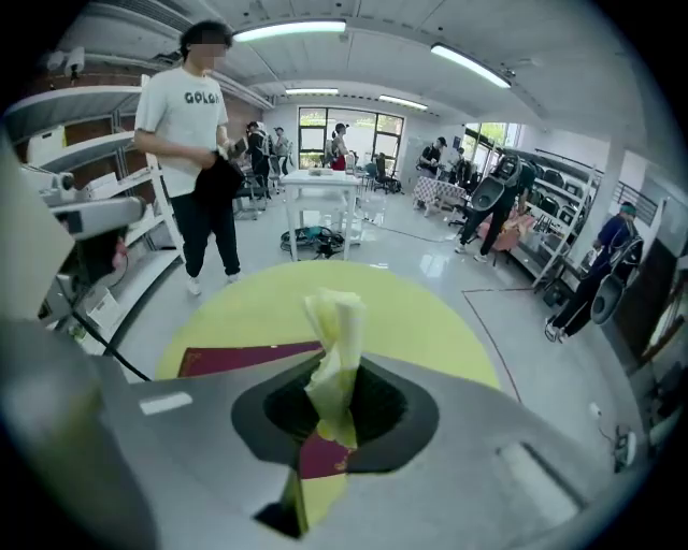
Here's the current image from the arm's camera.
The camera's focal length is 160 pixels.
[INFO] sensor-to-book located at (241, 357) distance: 180 mm
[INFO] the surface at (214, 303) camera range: 286 mm
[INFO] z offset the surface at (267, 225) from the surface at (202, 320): 1936 mm
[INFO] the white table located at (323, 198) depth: 1422 mm
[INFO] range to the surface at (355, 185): 1135 mm
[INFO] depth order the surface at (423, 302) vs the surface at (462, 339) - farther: the surface at (423, 302)
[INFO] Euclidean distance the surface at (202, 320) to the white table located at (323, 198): 1404 mm
